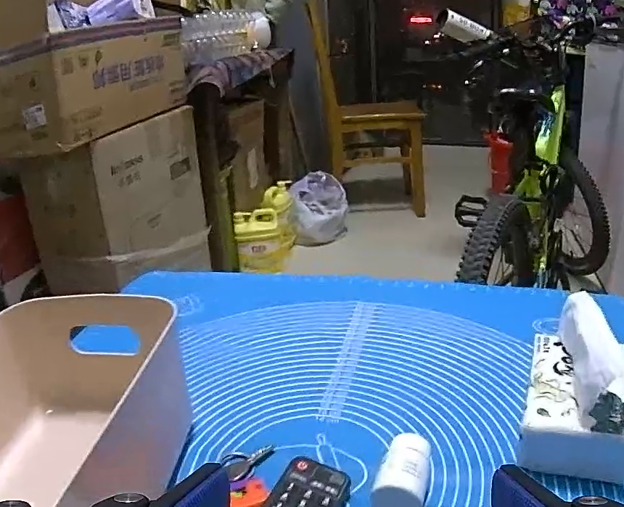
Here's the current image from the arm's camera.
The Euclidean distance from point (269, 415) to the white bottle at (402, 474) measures 16.3 cm.
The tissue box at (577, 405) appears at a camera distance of 36.0 cm.
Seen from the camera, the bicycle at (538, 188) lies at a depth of 107.7 cm.
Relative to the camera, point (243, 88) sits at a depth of 177.0 cm.
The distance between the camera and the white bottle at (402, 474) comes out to 34.6 cm.
